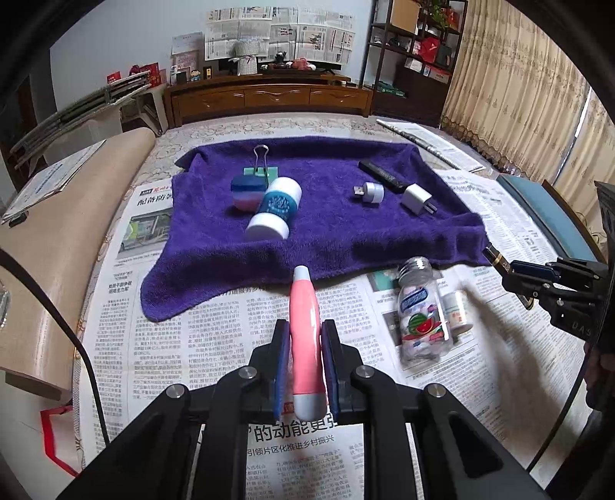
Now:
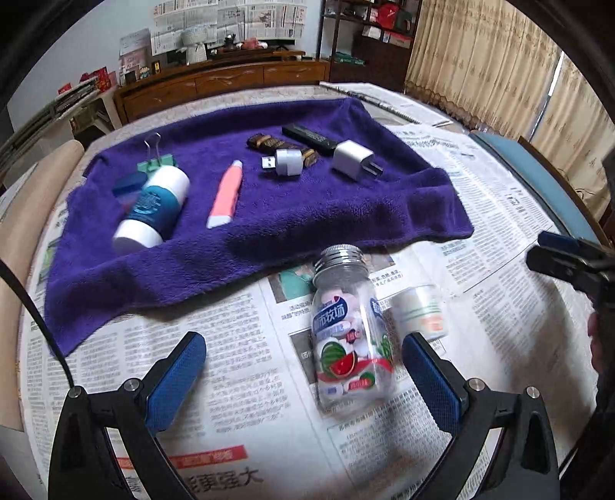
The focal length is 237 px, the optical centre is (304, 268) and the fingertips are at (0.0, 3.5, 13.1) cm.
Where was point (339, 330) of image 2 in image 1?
[423, 305]
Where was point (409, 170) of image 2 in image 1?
[454, 212]
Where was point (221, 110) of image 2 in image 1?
[311, 137]
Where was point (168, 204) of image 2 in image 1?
[292, 207]
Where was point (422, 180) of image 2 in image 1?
[464, 221]
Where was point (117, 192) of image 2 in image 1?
[234, 187]
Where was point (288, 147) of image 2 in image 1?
[371, 181]
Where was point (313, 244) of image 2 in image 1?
[399, 255]
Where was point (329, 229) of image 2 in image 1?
[409, 247]
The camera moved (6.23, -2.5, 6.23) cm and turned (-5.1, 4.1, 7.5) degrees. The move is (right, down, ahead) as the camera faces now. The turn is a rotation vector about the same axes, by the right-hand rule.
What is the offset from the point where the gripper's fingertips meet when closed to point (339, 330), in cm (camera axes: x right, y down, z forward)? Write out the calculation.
Match in image 1: (423, 305)
Lens distortion: too large to triangulate
Estimated depth ≈ 10.3 cm
Right of the camera = (x - centre x) · depth / focal length = (339 - 304) · 10.3 / 237 = 1.5 cm
Down from the camera = (y - centre y) · depth / focal length = (330 - 268) · 10.3 / 237 = 2.7 cm
From the fingertips = (right, down, depth) - fingertips = (1.5, 2.7, 10.3) - (0.0, 3.5, 13.1) = (1.5, -0.8, -2.8) cm
If I closed now, would that point be between the fingertips? maybe
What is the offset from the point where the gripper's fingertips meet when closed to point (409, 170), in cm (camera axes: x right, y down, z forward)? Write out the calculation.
Match in image 1: (454, 212)
Lens distortion: too large to triangulate
Estimated depth ≈ 20.1 cm
Right of the camera ≈ 10.2 cm
Down from the camera ≈ -9.5 cm
From the fingertips = (right, down, depth) - fingertips = (10.2, -9.5, 20.1) - (0.0, 3.5, 13.1) = (10.2, -13.0, 7.0) cm
If I closed now, would that point be between the fingertips? no
